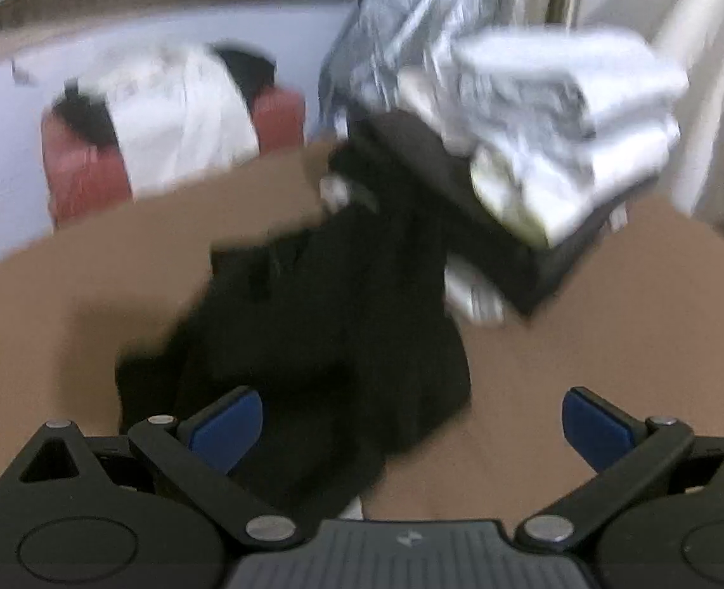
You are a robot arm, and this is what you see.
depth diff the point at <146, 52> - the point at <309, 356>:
32.0 centimeters.
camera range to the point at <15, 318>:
41.8 centimeters.
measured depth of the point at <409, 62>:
100.8 centimeters.
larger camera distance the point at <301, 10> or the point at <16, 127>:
The point at <301, 10>.
